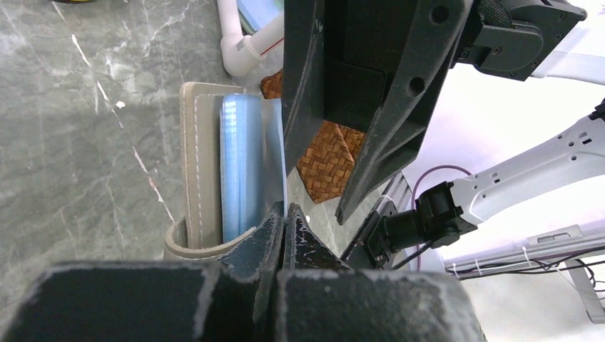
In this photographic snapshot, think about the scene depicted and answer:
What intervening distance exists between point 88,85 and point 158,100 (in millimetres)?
58

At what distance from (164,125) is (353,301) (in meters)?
0.283

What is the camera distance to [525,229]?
2.410 ft

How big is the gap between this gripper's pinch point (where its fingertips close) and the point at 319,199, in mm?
272

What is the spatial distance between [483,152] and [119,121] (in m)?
0.737

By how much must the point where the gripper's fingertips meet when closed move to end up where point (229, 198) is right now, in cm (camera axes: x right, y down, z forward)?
(-1.9, -0.9, -4.2)

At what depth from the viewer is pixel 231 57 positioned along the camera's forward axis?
0.361 metres

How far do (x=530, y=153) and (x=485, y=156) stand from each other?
329 millimetres

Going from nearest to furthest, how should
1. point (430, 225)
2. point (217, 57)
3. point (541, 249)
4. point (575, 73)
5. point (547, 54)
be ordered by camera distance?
point (547, 54) < point (575, 73) < point (217, 57) < point (430, 225) < point (541, 249)

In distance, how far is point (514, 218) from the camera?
0.732m

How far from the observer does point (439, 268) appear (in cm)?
76.7

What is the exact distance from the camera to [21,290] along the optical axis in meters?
0.163

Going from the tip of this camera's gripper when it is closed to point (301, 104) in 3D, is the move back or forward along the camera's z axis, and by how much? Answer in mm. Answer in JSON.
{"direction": "forward", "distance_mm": 30}

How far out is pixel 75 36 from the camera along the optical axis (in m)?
0.241

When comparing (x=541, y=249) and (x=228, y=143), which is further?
(x=541, y=249)

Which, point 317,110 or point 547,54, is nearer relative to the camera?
point 317,110

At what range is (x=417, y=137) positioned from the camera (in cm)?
19.6

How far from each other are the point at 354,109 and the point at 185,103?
13.6 centimetres

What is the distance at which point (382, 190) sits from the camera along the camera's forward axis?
66.3cm

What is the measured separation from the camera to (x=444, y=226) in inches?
18.55

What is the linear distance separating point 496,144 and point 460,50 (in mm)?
569

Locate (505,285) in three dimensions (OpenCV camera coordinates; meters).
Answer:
(0.582, 0.322, 0.870)

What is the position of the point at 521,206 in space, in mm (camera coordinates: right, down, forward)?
(515, 80, 715)

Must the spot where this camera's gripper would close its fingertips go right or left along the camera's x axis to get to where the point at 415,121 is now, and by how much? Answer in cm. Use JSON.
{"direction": "right", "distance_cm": 7.5}

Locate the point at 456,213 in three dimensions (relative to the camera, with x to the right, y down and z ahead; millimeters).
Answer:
(232, 61, 459)

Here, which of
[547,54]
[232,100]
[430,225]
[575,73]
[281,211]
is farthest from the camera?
[430,225]

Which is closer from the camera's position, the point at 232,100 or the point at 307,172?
the point at 232,100
